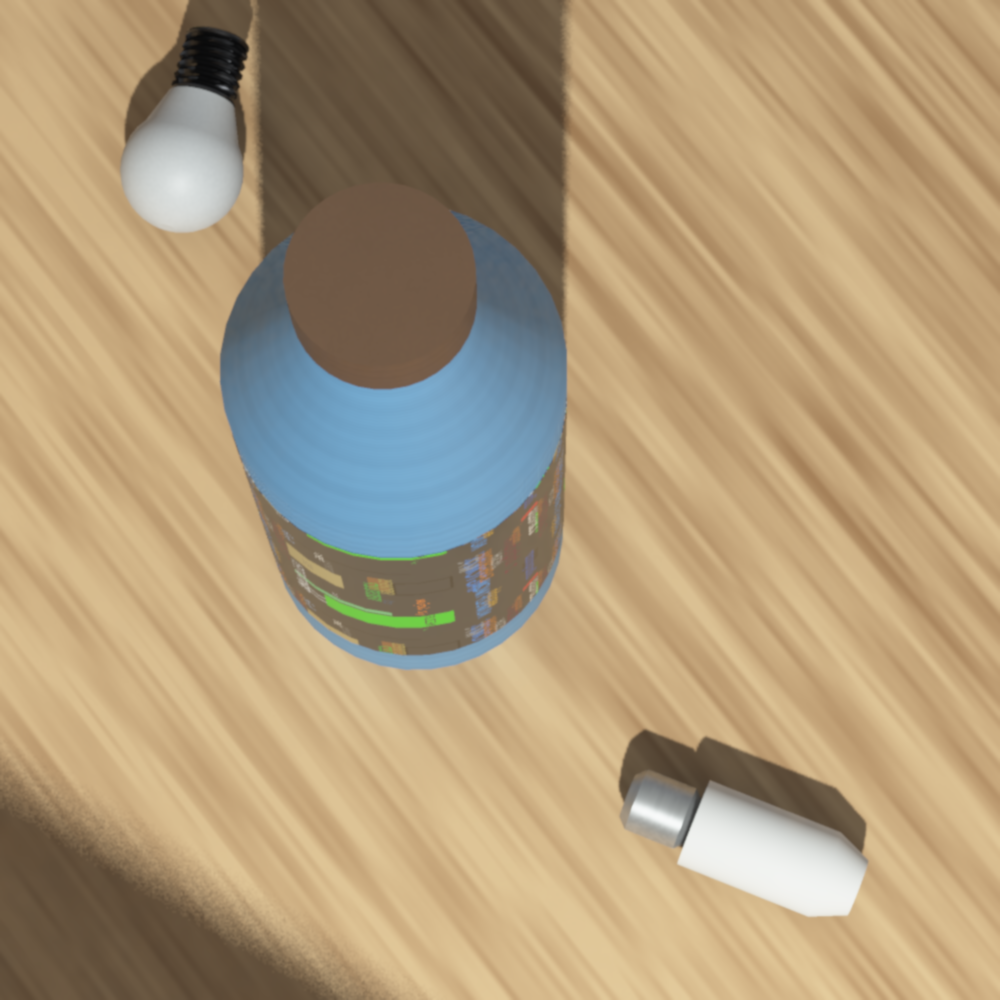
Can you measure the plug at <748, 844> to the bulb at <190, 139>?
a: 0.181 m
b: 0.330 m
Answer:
a
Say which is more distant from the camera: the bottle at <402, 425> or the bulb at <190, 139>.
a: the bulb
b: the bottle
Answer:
a
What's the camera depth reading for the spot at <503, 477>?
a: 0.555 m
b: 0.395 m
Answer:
a
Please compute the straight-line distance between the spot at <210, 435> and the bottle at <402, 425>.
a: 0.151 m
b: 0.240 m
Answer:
a
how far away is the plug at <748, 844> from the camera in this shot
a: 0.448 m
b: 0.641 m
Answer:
b
